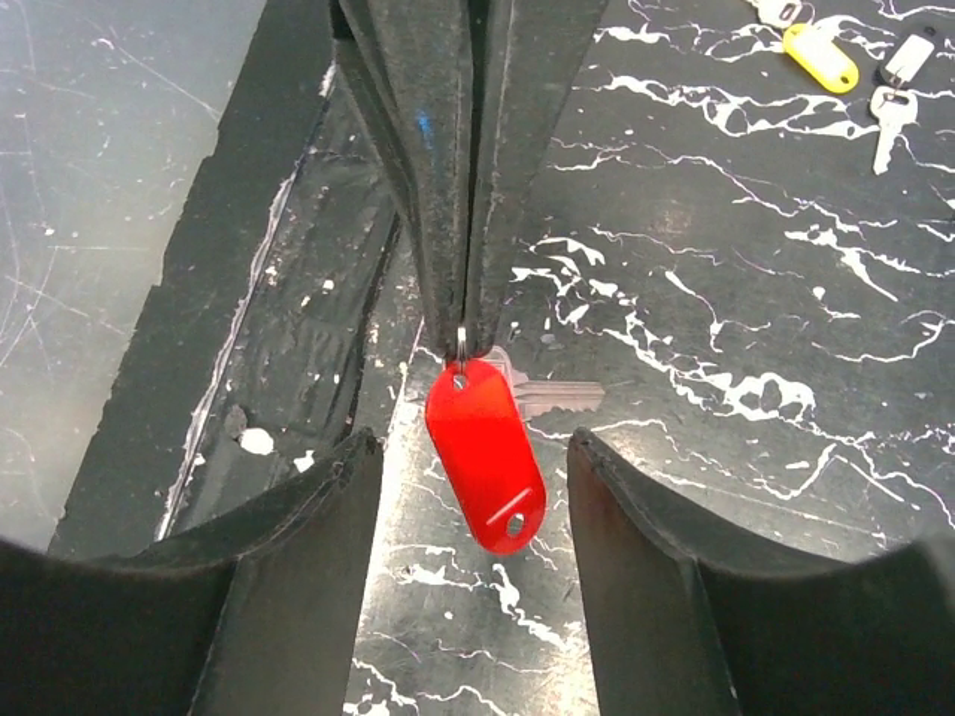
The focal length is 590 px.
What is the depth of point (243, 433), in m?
0.30
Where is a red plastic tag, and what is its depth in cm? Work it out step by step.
Pixel: (485, 457)
Opposite edges: (445, 471), (529, 440)
Apparent size = sqrt((529 - 445)^2 + (471 - 440)^2) = 90 px
Real size ≈ 2.1 cm
Distance from the camera = focal length * real size / apparent size = 590 * 2.1 / 90 = 13.8 cm
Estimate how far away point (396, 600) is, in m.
0.28
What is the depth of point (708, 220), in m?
0.31
